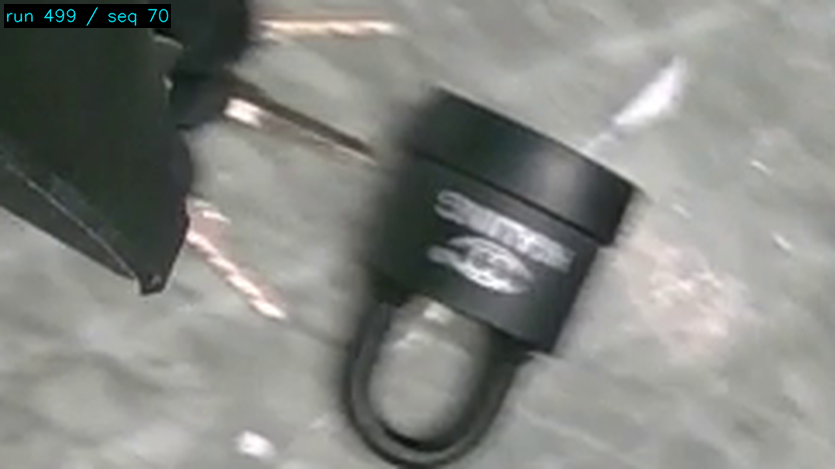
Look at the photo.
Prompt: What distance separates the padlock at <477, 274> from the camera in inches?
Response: approximately 12.9 in

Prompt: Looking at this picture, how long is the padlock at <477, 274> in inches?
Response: approximately 3.5 in

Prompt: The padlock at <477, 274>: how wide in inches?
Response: approximately 2.1 in

